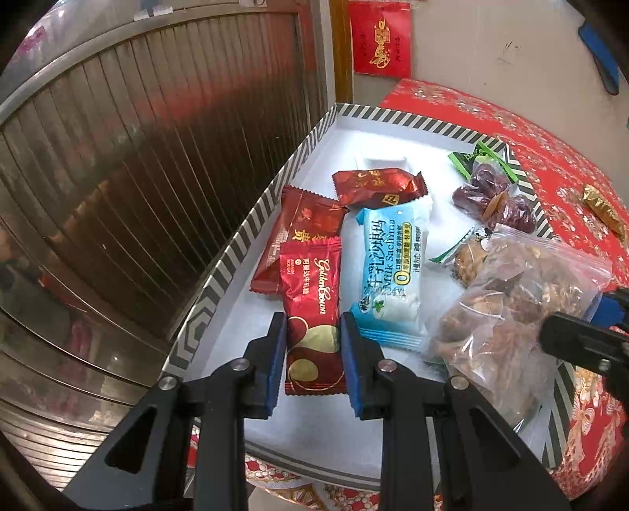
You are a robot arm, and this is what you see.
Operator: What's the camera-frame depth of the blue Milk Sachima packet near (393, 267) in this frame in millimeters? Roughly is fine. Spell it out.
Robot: One hundred twenty millimetres
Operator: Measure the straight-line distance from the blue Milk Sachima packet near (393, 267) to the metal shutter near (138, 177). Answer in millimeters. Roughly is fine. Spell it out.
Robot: Two hundred ninety-six millimetres
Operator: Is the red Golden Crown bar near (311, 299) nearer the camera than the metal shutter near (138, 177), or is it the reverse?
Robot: The red Golden Crown bar
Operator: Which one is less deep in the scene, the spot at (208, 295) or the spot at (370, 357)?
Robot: The spot at (370, 357)
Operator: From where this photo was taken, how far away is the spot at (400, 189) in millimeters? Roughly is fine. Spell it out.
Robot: One hundred sixty-six millimetres
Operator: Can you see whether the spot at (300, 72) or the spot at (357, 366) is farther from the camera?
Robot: The spot at (300, 72)
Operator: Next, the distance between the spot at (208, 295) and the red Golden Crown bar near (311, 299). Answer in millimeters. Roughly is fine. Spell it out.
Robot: Fifty-three millimetres
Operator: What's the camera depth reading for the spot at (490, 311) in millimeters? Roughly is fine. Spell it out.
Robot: Eighty-three millimetres
